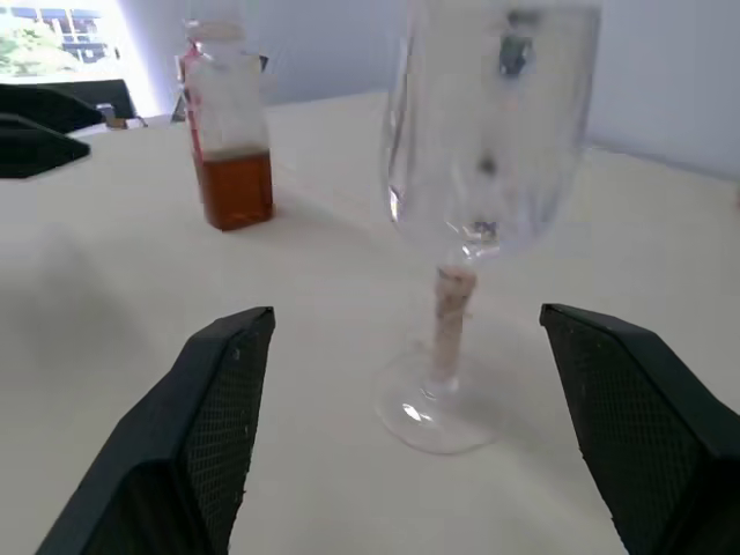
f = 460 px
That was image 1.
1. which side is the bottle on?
Left.
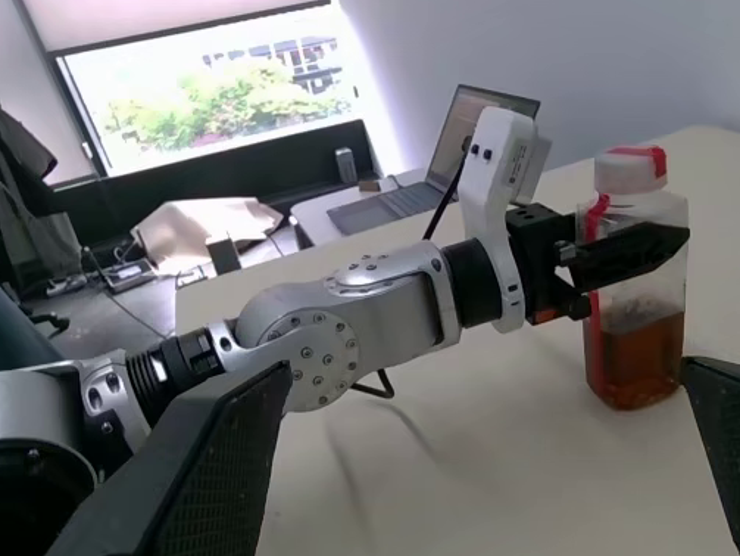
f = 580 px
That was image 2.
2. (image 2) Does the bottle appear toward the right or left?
Right.
